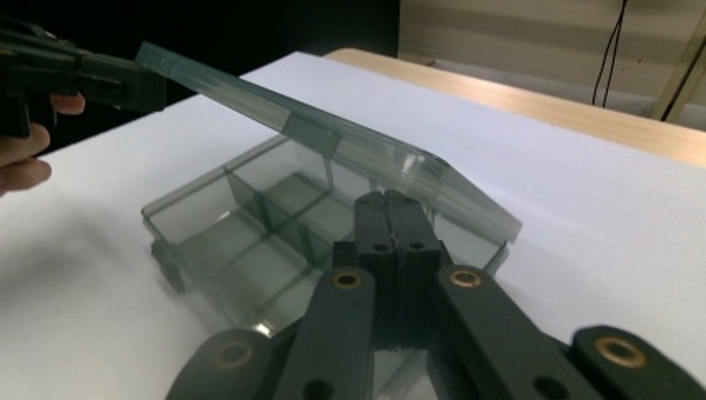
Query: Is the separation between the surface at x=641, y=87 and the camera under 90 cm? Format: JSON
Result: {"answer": false}
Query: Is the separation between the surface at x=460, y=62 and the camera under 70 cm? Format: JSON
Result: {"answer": false}
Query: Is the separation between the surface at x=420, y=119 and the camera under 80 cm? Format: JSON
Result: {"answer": true}
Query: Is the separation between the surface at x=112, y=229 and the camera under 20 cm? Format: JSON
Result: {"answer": false}
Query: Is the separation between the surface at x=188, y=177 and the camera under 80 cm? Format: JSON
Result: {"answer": true}
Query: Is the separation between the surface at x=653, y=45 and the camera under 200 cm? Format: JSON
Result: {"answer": true}
